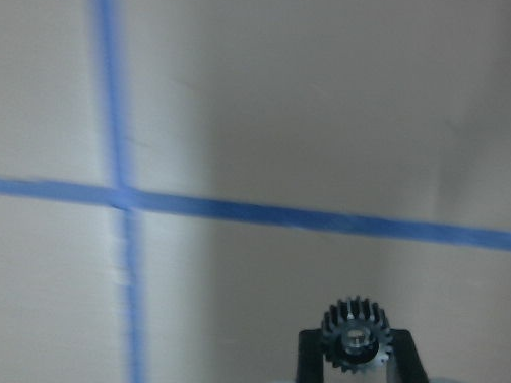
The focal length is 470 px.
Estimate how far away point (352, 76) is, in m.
0.23
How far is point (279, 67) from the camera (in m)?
0.23
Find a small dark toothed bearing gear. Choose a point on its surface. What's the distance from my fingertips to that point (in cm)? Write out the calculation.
Where the fingertips would meet: at (354, 358), depth ≈ 16.0 cm
Small dark toothed bearing gear: at (357, 339), depth ≈ 15.0 cm
Forward = object depth - fingertip depth = 15.0 - 16.0 = -1.0 cm
Right of the fingertips ≈ 0.0 cm
Down from the fingertips ≈ -1.0 cm
Distance = √(forward² + right² + down²) = √((-1.0)² + 0.0² + (-1.0)²) = 1.4 cm
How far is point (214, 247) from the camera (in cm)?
26.4
